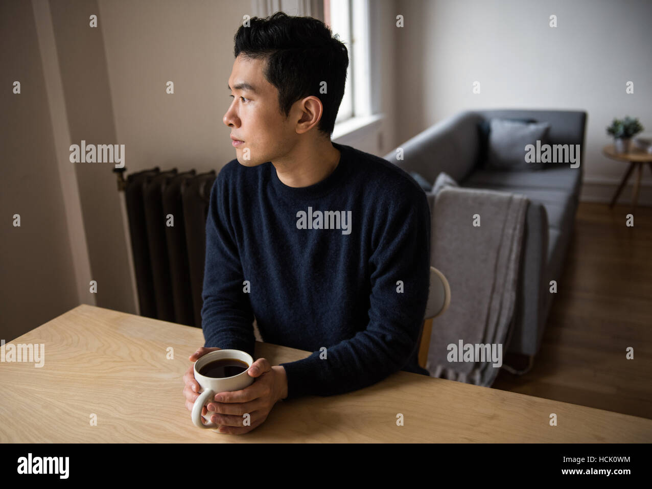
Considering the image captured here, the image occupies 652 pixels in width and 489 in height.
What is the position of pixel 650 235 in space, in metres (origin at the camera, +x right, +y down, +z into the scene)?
(2.26, -0.06, 3.77)

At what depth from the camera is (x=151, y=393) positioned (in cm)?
92

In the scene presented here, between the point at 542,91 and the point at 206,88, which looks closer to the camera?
the point at 206,88

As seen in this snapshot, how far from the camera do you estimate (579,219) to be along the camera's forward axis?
420 centimetres

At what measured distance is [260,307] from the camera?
1.19 metres

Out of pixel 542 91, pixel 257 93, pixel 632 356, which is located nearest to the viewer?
pixel 257 93

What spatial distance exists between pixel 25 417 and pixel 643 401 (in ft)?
6.88

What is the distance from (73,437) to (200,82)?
1.49 metres

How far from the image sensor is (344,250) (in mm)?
1089

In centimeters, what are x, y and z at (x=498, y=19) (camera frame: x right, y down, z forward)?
(142, -185, 444)

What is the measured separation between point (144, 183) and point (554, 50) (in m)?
3.68

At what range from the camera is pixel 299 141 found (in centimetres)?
107

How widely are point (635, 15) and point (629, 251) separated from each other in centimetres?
190

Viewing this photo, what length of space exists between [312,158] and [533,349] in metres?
1.56

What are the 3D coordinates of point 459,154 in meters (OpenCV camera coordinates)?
(0.89, -0.61, 3.62)

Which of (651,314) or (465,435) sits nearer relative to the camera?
(465,435)

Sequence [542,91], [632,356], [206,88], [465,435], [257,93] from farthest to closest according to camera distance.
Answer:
[542,91]
[632,356]
[206,88]
[257,93]
[465,435]

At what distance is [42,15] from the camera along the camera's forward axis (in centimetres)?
183

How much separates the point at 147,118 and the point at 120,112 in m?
0.12

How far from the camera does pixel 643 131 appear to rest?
4.26 meters

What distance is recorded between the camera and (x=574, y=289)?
9.99 feet

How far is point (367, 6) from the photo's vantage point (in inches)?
154

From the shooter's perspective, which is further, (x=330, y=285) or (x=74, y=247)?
(x=74, y=247)
